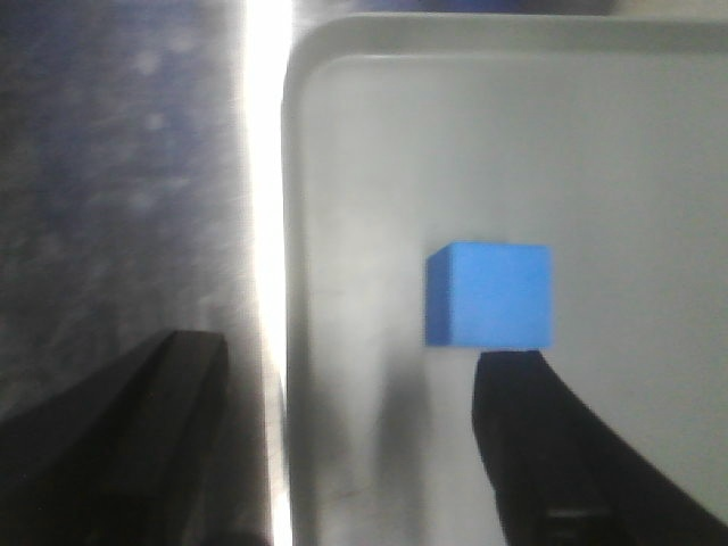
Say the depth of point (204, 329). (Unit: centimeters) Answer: Roughly 21.5 centimeters.
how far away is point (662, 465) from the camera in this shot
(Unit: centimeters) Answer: Roughly 23.1 centimeters.
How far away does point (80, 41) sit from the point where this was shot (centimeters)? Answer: Roughly 22.7 centimeters.
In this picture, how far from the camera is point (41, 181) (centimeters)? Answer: Roughly 21.5 centimeters.
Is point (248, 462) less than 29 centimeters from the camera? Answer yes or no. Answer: Yes.
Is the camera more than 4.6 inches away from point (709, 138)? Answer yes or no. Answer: Yes.
